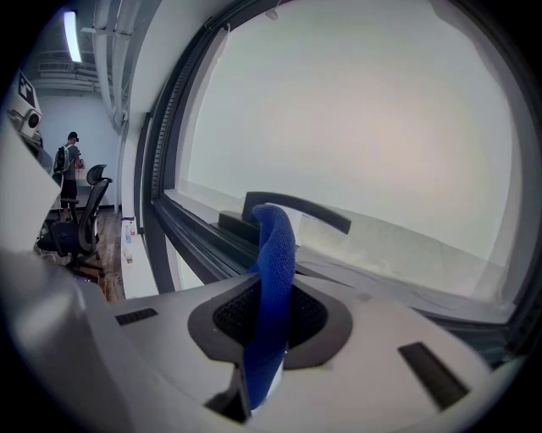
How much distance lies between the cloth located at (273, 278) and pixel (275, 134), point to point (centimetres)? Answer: Approximately 17.7 cm
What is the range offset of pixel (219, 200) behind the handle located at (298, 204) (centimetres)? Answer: Approximately 12.1 cm
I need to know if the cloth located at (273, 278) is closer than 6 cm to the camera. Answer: No
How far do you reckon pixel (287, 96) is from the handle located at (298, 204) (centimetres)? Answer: Approximately 16.1 cm
